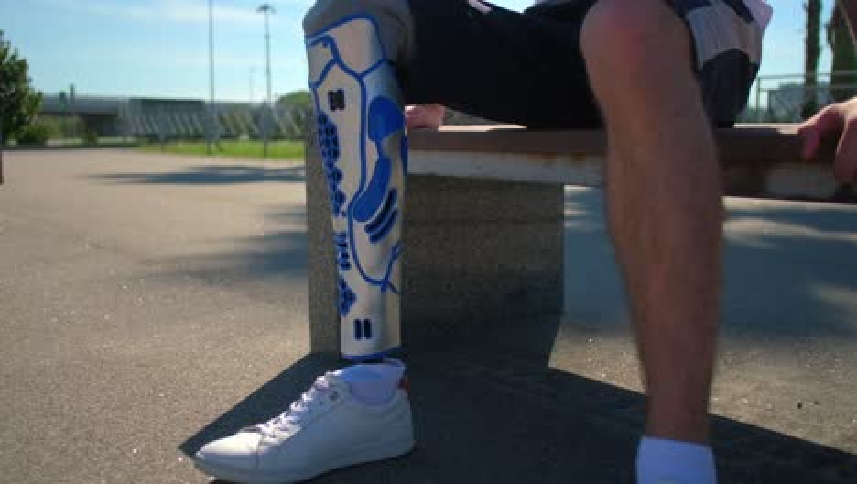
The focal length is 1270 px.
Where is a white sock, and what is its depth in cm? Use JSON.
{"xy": [374, 380], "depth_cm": 149.5}
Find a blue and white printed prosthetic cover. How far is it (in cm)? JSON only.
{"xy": [361, 178], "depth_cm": 150.7}
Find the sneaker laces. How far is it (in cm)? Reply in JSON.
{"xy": [299, 407], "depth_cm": 148.5}
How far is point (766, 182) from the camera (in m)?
1.360
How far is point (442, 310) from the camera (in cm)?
206.6
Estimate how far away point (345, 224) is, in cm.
151.8
